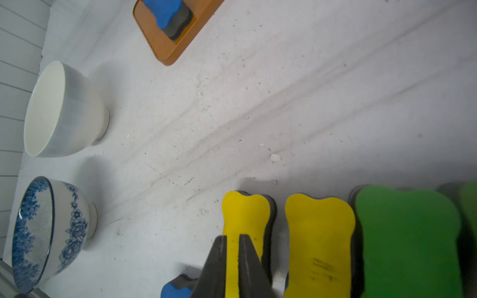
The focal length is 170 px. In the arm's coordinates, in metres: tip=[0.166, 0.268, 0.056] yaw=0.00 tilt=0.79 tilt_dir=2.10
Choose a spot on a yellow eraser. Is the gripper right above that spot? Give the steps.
Yellow eraser: at (244, 214)
Where the gripper would land: (248, 234)
Error right in the image ~ -0.003 m
Error up in the image ~ 0.012 m
Image right, in the arm's axes = (cos(yaw), sin(yaw)) = (cos(0.00), sin(0.00)) = (1.000, 0.000)
Image up, in the arm's axes = (-sin(yaw), cos(yaw)) = (0.000, 1.000)
Move = error right * image right + error up * image up = -0.003 * (1.000, 0.000) + 0.012 * (0.000, 1.000) = (-0.003, 0.012) m
Goal = tip + move = (0.166, 0.268) + (-0.003, 0.012) = (0.163, 0.280) m
Length of the move = sqrt((-0.003)**2 + 0.012**2) = 0.012 m
Lined up (within 0.02 m)? 0.012 < 0.02, so yes
